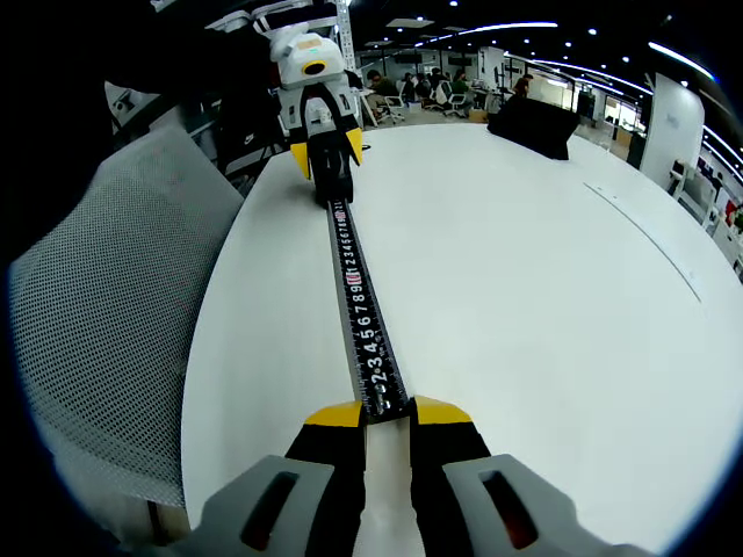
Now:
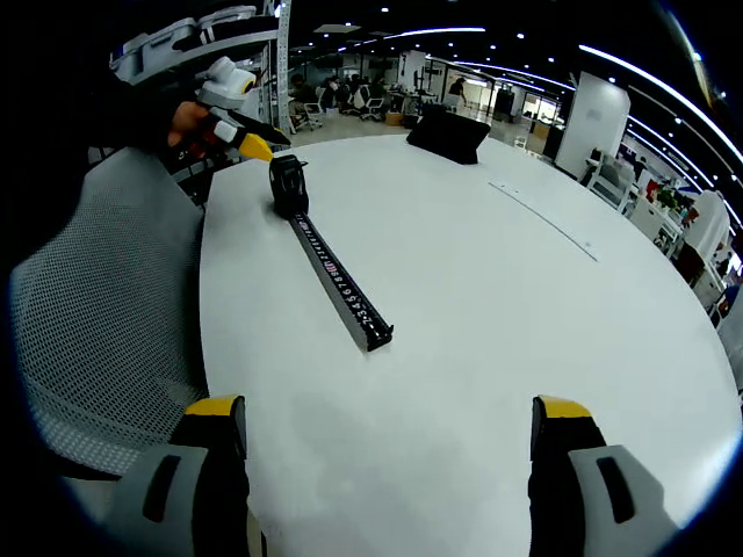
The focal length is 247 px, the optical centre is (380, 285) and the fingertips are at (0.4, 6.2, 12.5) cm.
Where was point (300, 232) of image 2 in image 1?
[332, 225]
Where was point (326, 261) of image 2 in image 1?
[351, 268]
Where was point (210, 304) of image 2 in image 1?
[215, 306]
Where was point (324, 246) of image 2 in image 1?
[356, 246]
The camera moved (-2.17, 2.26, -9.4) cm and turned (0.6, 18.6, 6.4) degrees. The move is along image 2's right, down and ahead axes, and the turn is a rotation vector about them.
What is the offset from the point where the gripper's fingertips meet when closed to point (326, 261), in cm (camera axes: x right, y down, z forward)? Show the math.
In image 1: (351, 268)
Lens distortion: small
Corrected for the turn = (351, 268) rotated by (-0.6, -18.6, -6.4) degrees = (262, 278)
Shift in x = 262 - 326 = -64 px
Pixels from centre = 262 - 380 = -118 px
Depth = (focal length · move right - pixels from centre · move ahead) / shift = (247 · (-2.17) - (-118) · (-9.4)) / (-64) = (-535.99 - 1109.2) / (-64) = -1645.19 / (-64) = 25.7 cm
Right of the camera = (x - centre x) · depth / focal length = (326 - 380) · 25.7 / 247 = -5.6 cm
Down from the camera = (y - centre y) · depth / focal length = (261 - 285) · 25.7 / 247 = -2.5 cm
Offset = (right, down, depth) - fingertips = (-5.6, -2.5, 25.7) - (0.4, 6.2, 12.5) = (-6.0, -8.7, 13.2) cm
Between the fingers? no
